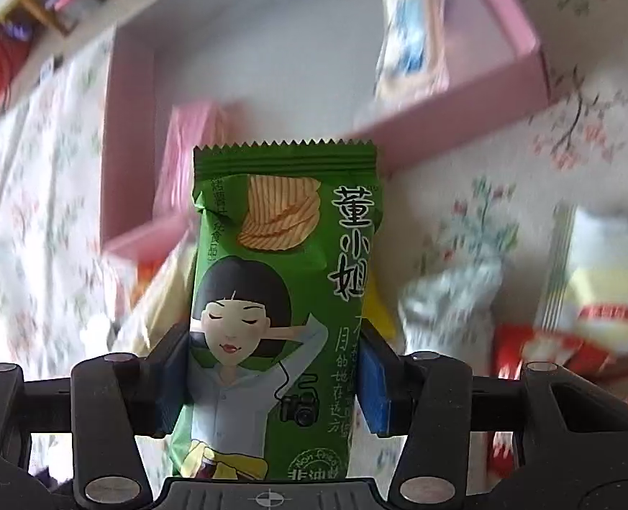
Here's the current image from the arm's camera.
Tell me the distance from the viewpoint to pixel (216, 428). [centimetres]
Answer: 11.1cm
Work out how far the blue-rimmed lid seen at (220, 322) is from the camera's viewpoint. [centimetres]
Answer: blue-rimmed lid not found
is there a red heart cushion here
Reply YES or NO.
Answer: NO
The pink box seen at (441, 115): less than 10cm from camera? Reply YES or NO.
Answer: NO
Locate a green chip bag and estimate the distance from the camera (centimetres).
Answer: (282, 283), 11.0cm
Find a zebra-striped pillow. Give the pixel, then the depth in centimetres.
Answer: can't see any zebra-striped pillow
